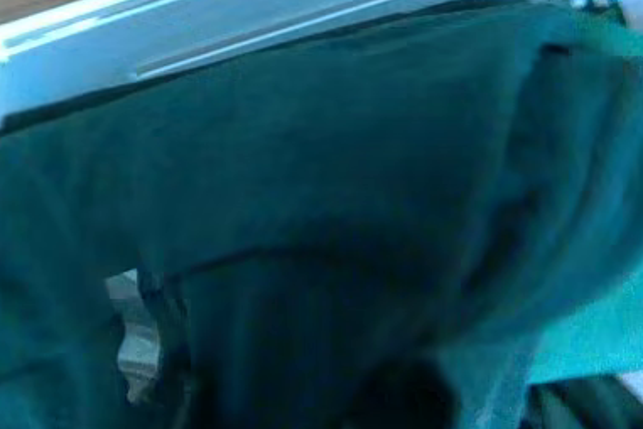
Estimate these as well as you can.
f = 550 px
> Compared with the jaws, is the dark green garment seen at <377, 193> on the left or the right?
right
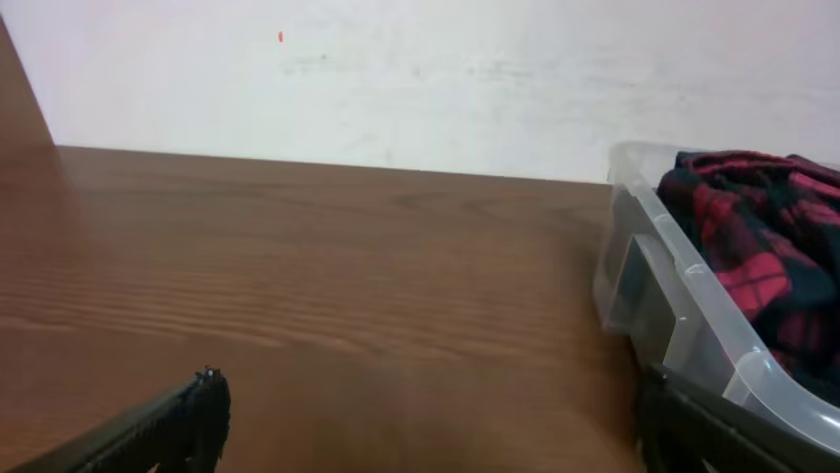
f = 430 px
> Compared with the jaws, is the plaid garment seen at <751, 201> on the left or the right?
right
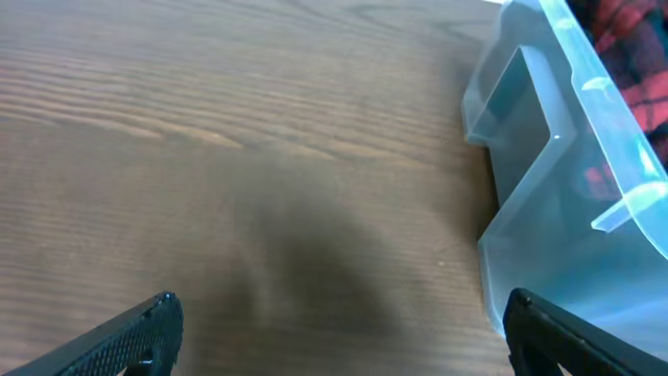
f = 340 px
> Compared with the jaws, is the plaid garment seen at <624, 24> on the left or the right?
right
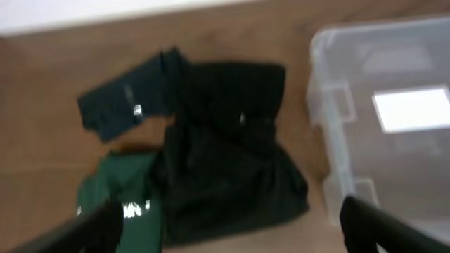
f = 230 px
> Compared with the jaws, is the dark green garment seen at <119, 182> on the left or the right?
left
